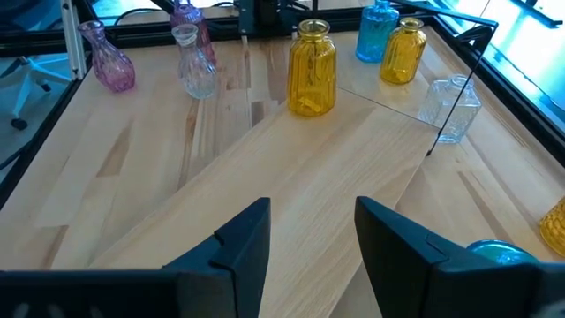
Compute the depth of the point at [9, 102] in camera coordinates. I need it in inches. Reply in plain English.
The point at [9, 102] sits 72.2 inches from the camera.
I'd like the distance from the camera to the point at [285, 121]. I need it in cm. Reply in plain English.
The range from the camera to the point at [285, 121] is 38.1 centimeters.
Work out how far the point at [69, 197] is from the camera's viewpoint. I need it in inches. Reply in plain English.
The point at [69, 197] has a depth from the camera of 14.4 inches.
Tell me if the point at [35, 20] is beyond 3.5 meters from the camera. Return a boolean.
False
